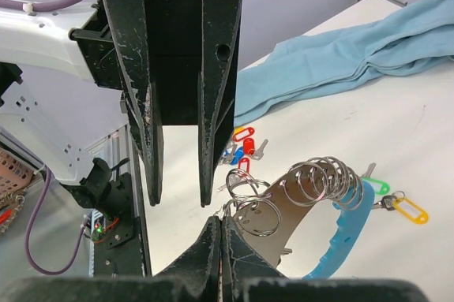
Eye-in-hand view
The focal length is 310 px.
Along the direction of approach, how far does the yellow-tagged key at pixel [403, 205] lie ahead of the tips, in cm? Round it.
17 centimetres
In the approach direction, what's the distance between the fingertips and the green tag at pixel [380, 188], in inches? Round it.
8 inches
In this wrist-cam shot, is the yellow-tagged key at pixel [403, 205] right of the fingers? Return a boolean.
true
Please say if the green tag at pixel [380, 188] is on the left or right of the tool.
right
